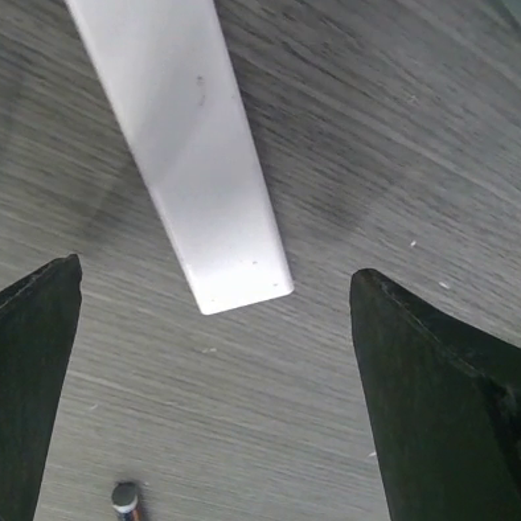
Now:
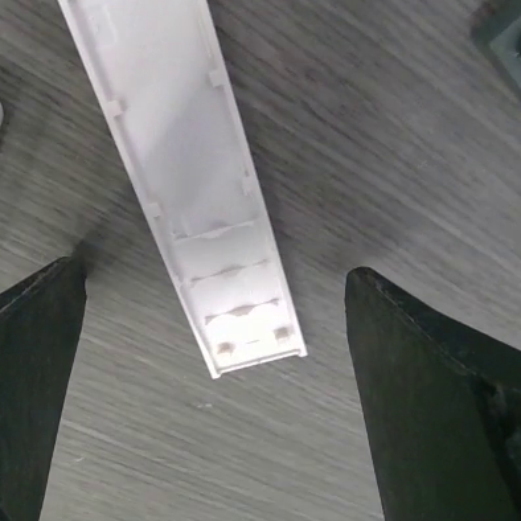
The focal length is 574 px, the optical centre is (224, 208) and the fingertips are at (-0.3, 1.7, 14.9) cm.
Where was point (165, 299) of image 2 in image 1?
[161, 251]
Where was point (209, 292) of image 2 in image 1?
[202, 245]
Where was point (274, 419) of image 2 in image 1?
[279, 359]
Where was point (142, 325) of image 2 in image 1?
[140, 278]
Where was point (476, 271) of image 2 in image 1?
[473, 204]
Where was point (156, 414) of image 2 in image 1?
[163, 361]
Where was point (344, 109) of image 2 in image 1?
[327, 47]
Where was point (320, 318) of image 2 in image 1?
[317, 259]
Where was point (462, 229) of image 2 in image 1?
[456, 162]
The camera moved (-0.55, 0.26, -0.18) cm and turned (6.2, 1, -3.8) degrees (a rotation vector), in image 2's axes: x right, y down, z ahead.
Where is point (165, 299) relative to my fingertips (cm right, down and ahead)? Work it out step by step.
Match in image 1: (161, 251)
Lens distortion: small
Without the rotation = (161, 251) rotated by (-6.2, -1, 3.8) degrees = (145, 310)
Shift in x = 145 - 165 = -20 px
Pixels from centre = 145 - 224 = -79 px
Depth = (focal length × move right - pixels from centre × move ahead) / shift = (574 × (-0.55) - (-79) × (-0.18)) / (-20) = (-315.7 - 14.22) / (-20) = -329.92 / (-20) = 16.5 cm
Right of the camera = (x - centre x) × depth / focal length = (165 - 224) × 16.5 / 574 = -1.7 cm
Down from the camera = (y - centre y) × depth / focal length = (299 - 208) × 16.5 / 574 = 2.6 cm
From the fingertips = (right, down, depth) - fingertips = (-1.7, 2.6, 16.5) - (-0.3, 1.7, 14.9) = (-1.4, 0.9, 1.6) cm
Between the fingers? no
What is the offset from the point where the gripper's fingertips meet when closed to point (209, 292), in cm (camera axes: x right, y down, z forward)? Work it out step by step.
Match in image 1: (202, 245)
Lens distortion: small
Without the rotation = (202, 245) rotated by (-6.2, -1, 3.8) degrees = (187, 306)
Shift in x = 187 - 209 = -22 px
Pixels from centre = 187 - 224 = -37 px
Depth = (focal length × move right - pixels from centre × move ahead) / shift = (574 × (-0.55) - (-37) × (-0.18)) / (-22) = (-315.7 - 6.66) / (-22) = -322.36 / (-22) = 14.7 cm
Right of the camera = (x - centre x) × depth / focal length = (209 - 224) × 14.7 / 574 = -0.4 cm
Down from the camera = (y - centre y) × depth / focal length = (292 - 208) × 14.7 / 574 = 2.2 cm
From the fingertips = (right, down, depth) - fingertips = (-0.4, 2.2, 14.7) - (-0.3, 1.7, 14.9) = (-0.1, 0.5, -0.2) cm
Between the fingers? yes
